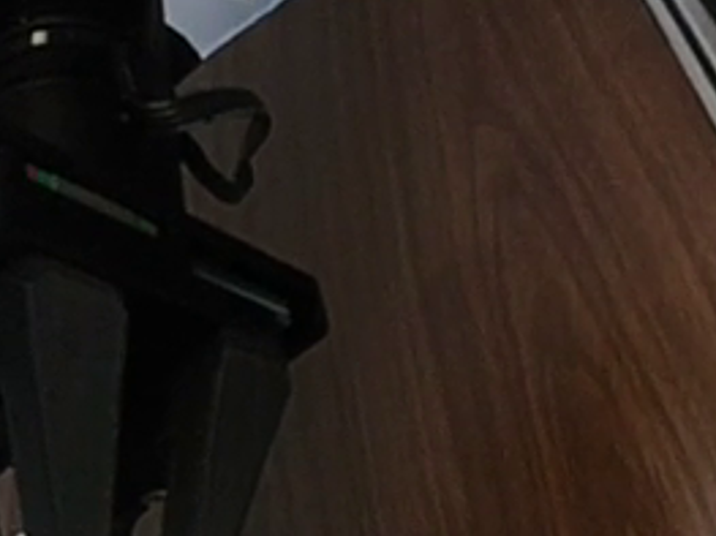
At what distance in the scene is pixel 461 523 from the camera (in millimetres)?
317

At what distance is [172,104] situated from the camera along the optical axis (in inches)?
7.82

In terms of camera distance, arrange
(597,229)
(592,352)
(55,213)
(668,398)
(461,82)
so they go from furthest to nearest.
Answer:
1. (461,82)
2. (597,229)
3. (592,352)
4. (668,398)
5. (55,213)

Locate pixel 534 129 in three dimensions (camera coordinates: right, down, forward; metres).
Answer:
(0.076, -0.060, 0.388)

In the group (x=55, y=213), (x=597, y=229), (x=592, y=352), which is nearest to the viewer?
(x=55, y=213)

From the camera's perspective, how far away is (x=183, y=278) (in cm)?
16.9

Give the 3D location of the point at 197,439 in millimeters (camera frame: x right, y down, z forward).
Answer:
(-30, 31, 164)

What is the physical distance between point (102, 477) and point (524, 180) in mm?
272

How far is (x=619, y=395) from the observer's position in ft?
0.999

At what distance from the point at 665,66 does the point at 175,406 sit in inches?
10.75

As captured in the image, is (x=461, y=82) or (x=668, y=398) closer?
(x=668, y=398)

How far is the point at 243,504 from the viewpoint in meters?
0.163

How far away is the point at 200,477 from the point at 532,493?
17.7 cm

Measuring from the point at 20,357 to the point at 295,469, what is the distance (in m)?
0.252

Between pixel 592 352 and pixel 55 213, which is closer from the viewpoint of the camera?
pixel 55 213

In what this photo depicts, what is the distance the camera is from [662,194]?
1.090ft

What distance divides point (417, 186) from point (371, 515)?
0.151 metres

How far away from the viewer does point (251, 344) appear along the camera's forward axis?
0.572 ft

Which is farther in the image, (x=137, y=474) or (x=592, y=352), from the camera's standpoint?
(x=592, y=352)

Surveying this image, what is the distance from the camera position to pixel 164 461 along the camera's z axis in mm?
176

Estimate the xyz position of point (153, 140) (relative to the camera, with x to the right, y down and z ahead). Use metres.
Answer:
(-0.045, -0.028, 0.196)

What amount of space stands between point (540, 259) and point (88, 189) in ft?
0.747

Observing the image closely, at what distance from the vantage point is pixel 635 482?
0.285 meters
